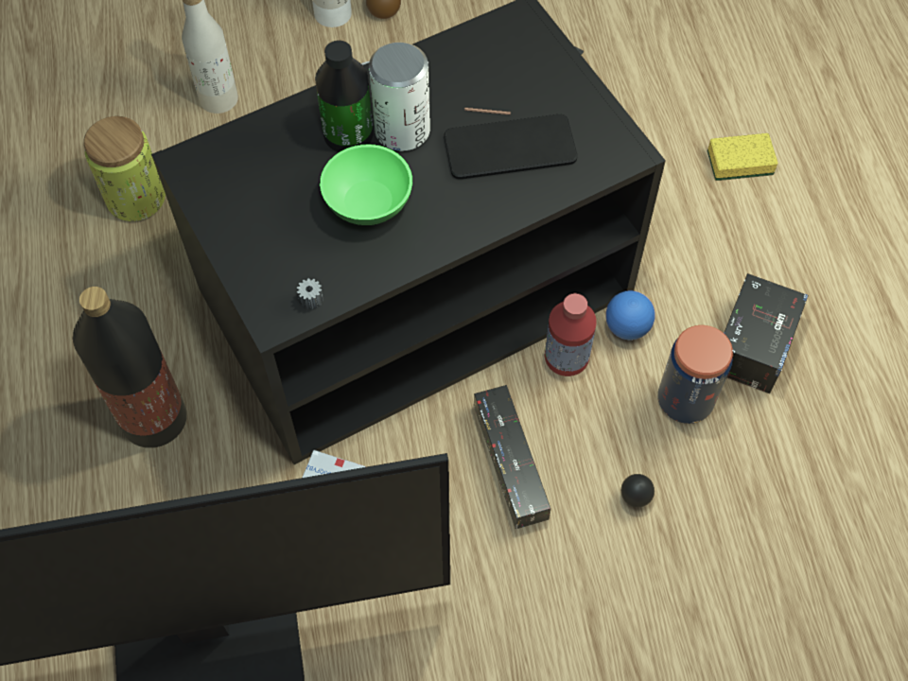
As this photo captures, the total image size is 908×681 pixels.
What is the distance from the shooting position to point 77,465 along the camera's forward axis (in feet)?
5.251

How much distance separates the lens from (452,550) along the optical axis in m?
1.544

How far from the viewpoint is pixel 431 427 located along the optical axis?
162.6 centimetres

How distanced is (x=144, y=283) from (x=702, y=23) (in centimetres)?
96.7

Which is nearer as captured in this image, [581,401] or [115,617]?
[115,617]

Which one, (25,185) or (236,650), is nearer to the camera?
(236,650)

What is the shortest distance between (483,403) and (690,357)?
27.4cm

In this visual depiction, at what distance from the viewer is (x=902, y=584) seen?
152.1 cm

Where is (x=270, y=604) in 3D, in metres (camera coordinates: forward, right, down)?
(1.378, -0.206, 0.297)

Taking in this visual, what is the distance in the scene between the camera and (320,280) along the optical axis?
1.374 metres

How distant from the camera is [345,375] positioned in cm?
148.3

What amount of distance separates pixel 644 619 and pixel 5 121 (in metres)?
1.199

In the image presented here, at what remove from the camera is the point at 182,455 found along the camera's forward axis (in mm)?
1607

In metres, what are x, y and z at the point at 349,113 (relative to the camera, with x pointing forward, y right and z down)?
(1.396, -0.119, -0.258)

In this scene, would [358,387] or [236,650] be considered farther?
[358,387]

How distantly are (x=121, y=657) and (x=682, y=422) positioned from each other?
766mm

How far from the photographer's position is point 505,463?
1557mm

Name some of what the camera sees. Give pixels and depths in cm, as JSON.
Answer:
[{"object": "ball", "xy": [630, 315], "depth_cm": 163.6}, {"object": "jar", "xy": [124, 168], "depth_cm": 167.6}]
